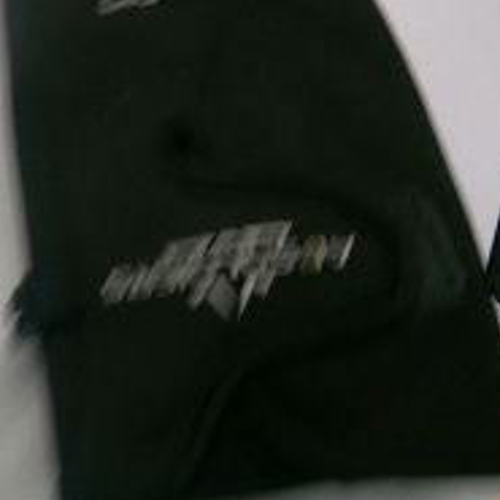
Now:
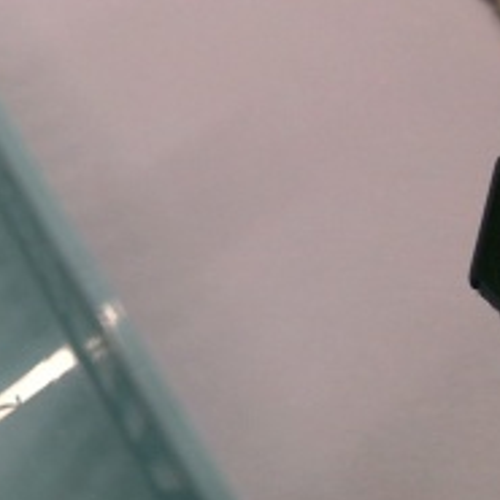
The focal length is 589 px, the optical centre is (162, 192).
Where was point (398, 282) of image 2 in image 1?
out of view
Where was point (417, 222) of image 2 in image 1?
out of view
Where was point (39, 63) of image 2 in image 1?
out of view
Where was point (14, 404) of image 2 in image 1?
out of view
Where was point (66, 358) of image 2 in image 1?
out of view
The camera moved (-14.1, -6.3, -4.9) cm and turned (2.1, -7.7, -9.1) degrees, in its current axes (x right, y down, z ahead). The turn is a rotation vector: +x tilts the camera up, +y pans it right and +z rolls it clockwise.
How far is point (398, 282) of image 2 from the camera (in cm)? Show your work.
In image 1: out of view, so can't triangulate
Estimated depth ≈ 22.3 cm
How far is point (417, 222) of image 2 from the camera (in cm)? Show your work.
In image 1: out of view, so can't triangulate
Estimated depth ≈ 23.5 cm
